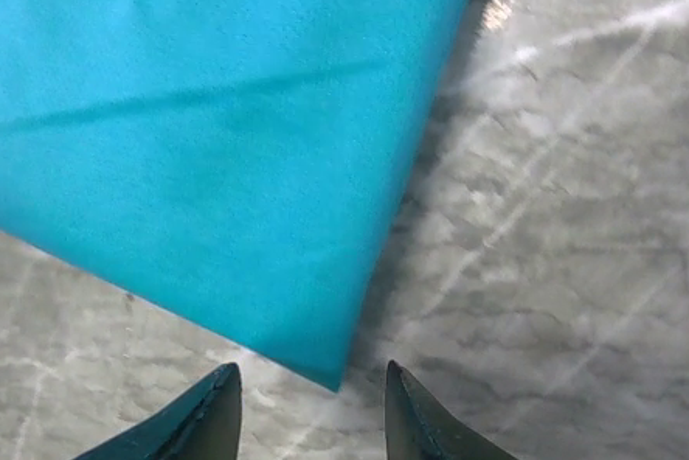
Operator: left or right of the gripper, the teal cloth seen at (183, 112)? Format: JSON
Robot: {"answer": "left"}
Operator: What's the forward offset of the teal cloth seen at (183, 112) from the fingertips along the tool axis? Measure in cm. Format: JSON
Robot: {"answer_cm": 4}
